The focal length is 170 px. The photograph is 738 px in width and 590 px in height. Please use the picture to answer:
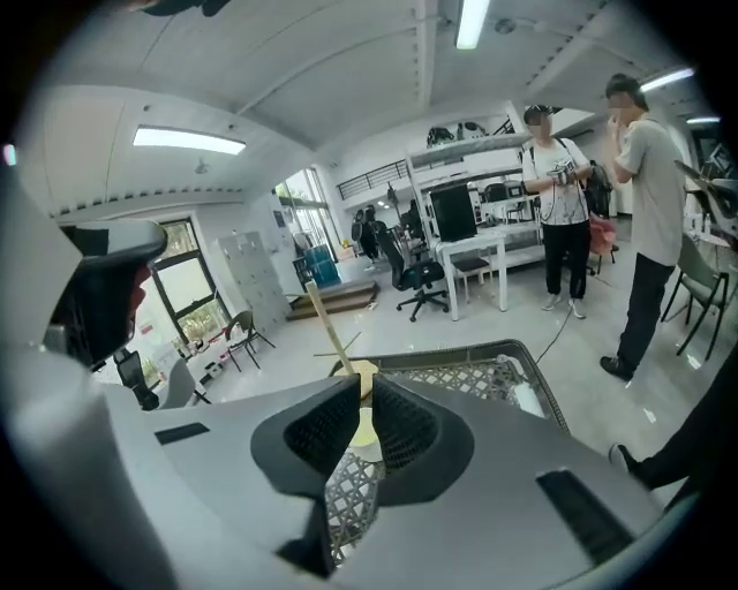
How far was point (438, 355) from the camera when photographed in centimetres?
47.8

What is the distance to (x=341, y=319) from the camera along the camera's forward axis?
242.5cm

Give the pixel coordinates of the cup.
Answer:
[364,433]

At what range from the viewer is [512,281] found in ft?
5.907

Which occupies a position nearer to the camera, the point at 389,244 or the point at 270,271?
the point at 389,244

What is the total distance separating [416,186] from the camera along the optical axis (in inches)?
73.74

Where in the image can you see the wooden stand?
(328,325)

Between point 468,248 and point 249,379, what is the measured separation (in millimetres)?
2655

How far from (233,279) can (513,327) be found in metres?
3.467

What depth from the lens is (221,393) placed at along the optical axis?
1517 mm

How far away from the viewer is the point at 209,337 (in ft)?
7.388

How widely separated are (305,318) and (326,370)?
157.1 cm

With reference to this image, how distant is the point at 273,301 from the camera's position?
2.905 m

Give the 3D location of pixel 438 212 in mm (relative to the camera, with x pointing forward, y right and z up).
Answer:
(1363, 607, 687)

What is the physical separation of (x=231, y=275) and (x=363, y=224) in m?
2.732

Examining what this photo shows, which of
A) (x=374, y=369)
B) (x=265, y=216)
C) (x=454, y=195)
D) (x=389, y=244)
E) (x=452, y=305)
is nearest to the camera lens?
(x=374, y=369)

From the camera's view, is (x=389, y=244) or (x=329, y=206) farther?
(x=329, y=206)

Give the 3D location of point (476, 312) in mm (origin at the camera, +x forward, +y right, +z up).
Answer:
(1571, 1088, -212)

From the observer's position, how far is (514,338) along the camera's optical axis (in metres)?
1.106
